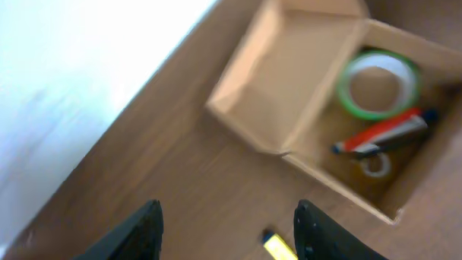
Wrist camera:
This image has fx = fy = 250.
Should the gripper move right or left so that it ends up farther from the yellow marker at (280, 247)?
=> left
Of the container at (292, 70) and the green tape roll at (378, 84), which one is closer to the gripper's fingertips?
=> the container
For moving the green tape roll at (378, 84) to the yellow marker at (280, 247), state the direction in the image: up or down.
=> down
